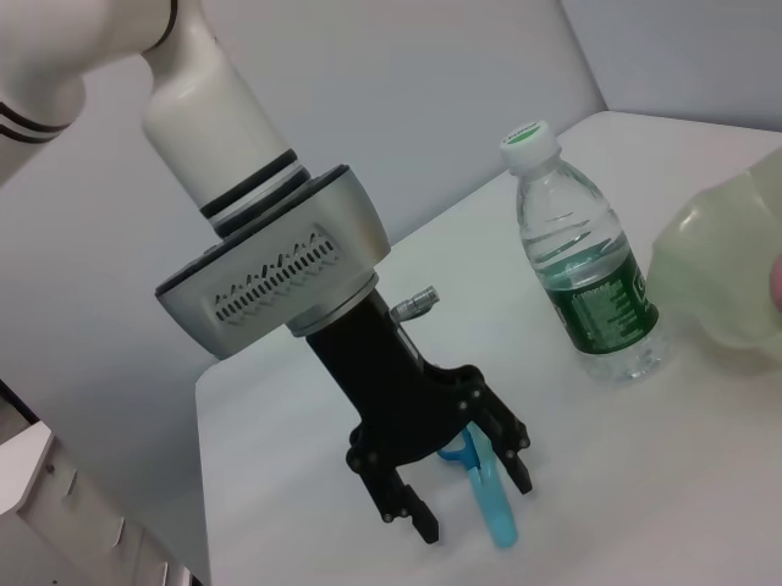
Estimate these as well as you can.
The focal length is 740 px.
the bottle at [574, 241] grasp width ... 57 millimetres
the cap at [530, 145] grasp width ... 31 millimetres
